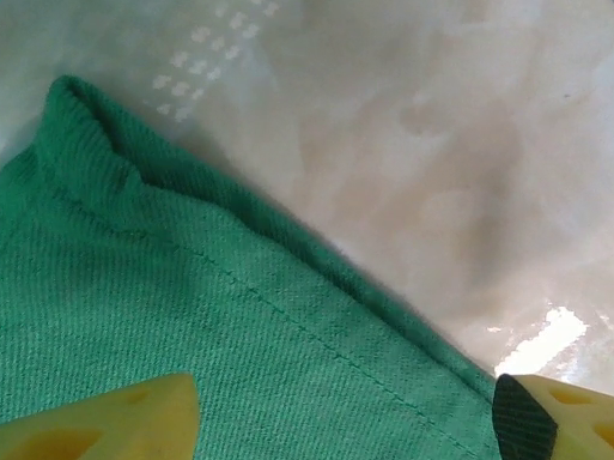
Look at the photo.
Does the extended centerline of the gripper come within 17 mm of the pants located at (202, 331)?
no
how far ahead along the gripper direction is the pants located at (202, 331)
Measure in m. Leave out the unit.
0.019
